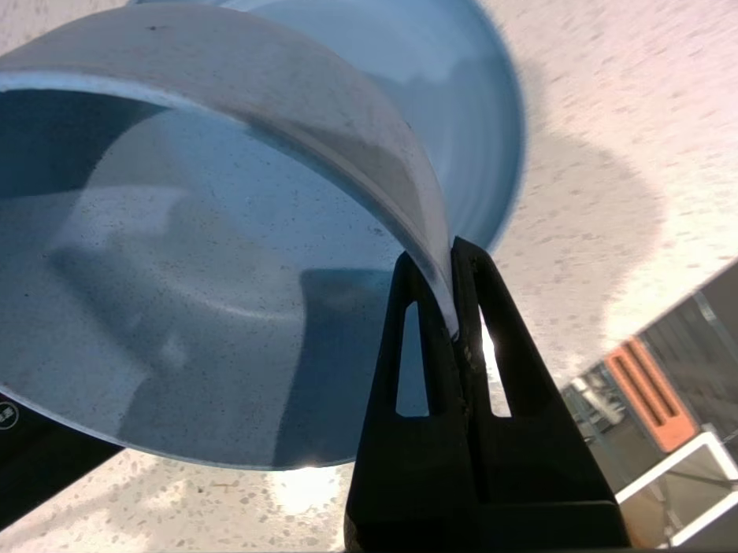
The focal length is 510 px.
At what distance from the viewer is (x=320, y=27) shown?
269mm

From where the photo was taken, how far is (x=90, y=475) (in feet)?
0.850

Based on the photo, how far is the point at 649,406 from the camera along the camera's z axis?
1.698ft

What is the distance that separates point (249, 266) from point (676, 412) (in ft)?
1.668

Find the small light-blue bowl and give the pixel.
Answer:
(135,254)

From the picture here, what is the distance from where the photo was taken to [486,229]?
0.254 m

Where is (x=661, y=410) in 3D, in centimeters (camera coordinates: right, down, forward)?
(30.7, 14.1, 51.4)

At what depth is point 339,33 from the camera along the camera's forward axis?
270mm

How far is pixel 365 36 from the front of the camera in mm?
269

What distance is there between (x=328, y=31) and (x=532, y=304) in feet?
0.583

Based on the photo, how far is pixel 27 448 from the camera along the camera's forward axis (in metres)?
0.258

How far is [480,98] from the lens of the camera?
0.858 feet

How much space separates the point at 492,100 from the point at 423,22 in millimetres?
54

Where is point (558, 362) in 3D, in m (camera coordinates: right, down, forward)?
(0.096, 0.044, 0.254)
